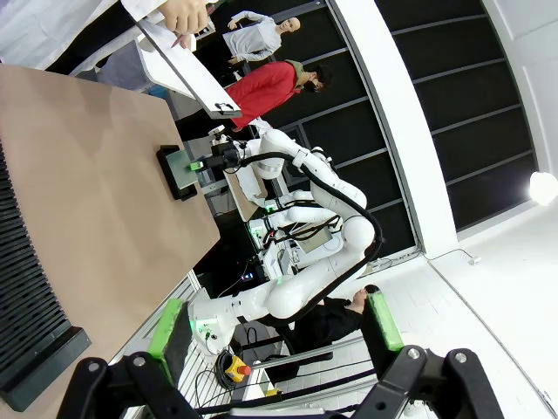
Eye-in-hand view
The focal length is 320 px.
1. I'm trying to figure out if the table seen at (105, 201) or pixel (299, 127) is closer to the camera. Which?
It looks like the table seen at (105, 201) is nearer.
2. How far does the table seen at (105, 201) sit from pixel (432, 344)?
I get 3.64 m.
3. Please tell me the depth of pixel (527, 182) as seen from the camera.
4.59 m, roughly.
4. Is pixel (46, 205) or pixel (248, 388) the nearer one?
The nearer one is pixel (46, 205).
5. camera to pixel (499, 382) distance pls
Roughly 2.13 m.
